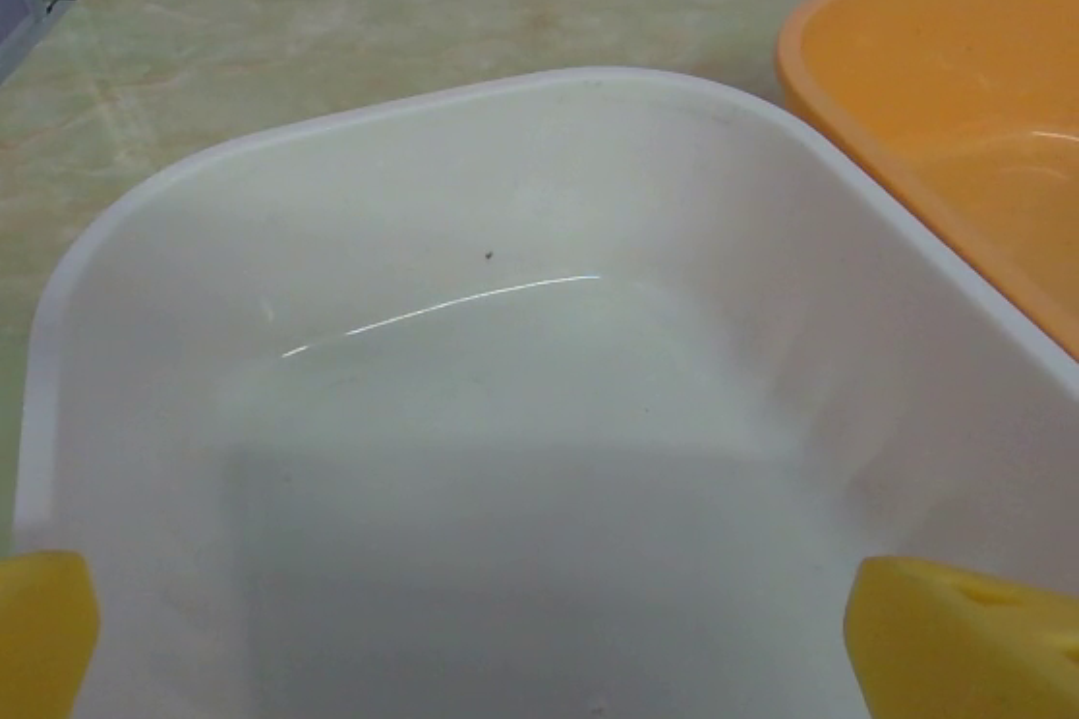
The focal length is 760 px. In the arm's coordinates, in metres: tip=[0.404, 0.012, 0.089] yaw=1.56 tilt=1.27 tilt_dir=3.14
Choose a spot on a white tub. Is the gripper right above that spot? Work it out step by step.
White tub: pixel (480, 426)
Going straight down, the gripper lands at: (478, 712)
Offset right in the image: about 0.000 m
Offset up in the image: about 0.065 m
Image right, in the arm's axes = (cos(yaw), sin(yaw)) = (cos(1.56), sin(1.56)) = (0.011, 1.000)
Image up, in the arm's axes = (-sin(yaw), cos(yaw)) = (-1.000, 0.011)
Move = offset right * image right + offset up * image up = 0.000 * (0.011, 1.000) + 0.065 * (-1.000, 0.011) = (-0.065, 0.001) m
Target = tip + move = (0.404, 0.012) + (-0.065, 0.001) = (0.339, 0.013) m
Length of the move = sqrt((-0.065)^2 + 0.001^2) = 0.065 m
Lined up (within 0.02 m)? 0.065 >= 0.02, so no
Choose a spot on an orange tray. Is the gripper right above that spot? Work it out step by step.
Orange tray: pixel (938, 72)
Going straight down, the gripper lands at: (478, 712)
Offset right in the image: about 0.142 m
Offset up in the image: about 0.172 m
Image right, in the arm's axes = (cos(yaw), sin(yaw)) = (cos(1.56), sin(1.56)) = (0.011, 1.000)
Image up, in the arm's axes = (-sin(yaw), cos(yaw)) = (-1.000, 0.011)
Move = offset right * image right + offset up * image up = 0.142 * (0.011, 1.000) + 0.172 * (-1.000, 0.011) = (-0.170, 0.144) m
Target = tip + move = (0.404, 0.012) + (-0.170, 0.144) = (0.234, 0.156) m
Length of the move = sqrt((-0.170)^2 + 0.144^2) = 0.223 m
Lined up (within 0.02 m)? 0.223 >= 0.02, so no
